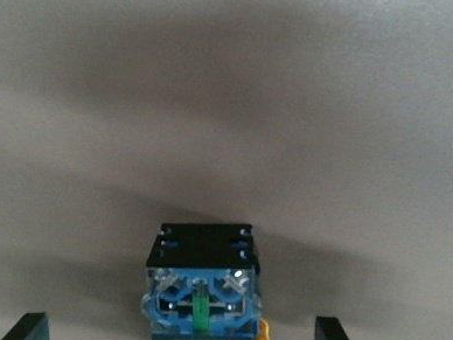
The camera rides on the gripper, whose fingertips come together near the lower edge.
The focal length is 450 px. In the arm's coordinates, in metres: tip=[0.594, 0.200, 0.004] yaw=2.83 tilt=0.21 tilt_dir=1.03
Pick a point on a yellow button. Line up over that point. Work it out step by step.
Yellow button: pixel (201, 337)
Going straight down, the gripper lands at: (185, 326)
Error right in the image ≈ 0.007 m
Error up in the image ≈ 0.012 m (measured in the arm's xy plane; from this camera angle, the point appears below the landing spot)
Image right, in the arm's axes = (cos(yaw), sin(yaw)) = (cos(2.83), sin(2.83)) = (-0.952, 0.307)
Image up, in the arm's axes = (-sin(yaw), cos(yaw)) = (-0.307, -0.952)
Move = error right * image right + error up * image up = 0.007 * (-0.952, 0.307) + 0.012 * (-0.307, -0.952) = (-0.010, -0.009) m
Target = tip + move = (0.594, 0.200) + (-0.010, -0.009) = (0.584, 0.191) m
Length of the move = sqrt((-0.010)^2 + (-0.009)^2) = 0.013 m
Lined up before moving (within 0.02 m)? 0.013 < 0.02, so yes
